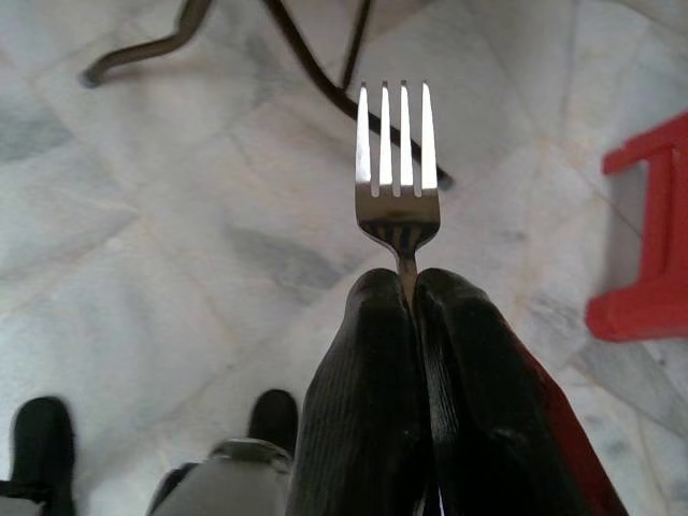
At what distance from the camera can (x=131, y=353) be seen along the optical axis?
63.4cm

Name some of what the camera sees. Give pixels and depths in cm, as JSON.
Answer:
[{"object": "steel fork", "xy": [398, 213], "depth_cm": 11.5}]

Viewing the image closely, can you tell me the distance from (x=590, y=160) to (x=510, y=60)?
249 mm

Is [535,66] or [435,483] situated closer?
[435,483]

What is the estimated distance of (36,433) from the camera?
573 millimetres

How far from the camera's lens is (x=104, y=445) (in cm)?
60.4

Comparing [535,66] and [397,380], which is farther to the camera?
[535,66]

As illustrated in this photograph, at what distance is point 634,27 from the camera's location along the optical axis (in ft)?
2.815

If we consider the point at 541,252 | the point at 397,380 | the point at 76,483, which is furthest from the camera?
the point at 541,252

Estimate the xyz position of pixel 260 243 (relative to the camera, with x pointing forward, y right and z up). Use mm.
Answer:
(689, -134, 16)

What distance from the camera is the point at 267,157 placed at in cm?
72.0

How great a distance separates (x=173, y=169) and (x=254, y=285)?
0.236 meters

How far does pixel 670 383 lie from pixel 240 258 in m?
0.724

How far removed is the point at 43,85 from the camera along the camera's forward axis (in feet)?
2.395

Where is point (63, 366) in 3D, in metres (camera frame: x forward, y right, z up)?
(0.622, -0.407, -0.163)

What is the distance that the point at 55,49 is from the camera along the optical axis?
75.4 cm

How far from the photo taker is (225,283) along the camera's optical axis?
2.198ft

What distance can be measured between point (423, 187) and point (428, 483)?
76 millimetres
